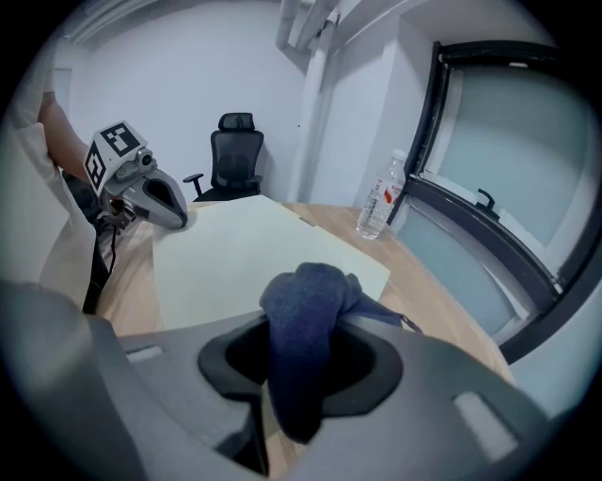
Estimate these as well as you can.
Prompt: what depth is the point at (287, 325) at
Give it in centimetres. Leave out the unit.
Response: 6.6

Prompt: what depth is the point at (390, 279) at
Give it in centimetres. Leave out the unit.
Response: 25.4

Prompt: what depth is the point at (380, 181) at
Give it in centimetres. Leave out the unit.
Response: 28.7

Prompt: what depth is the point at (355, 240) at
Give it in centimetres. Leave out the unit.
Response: 35.0

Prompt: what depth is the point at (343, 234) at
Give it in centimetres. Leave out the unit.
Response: 36.4

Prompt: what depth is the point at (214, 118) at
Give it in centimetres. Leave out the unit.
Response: 105.2

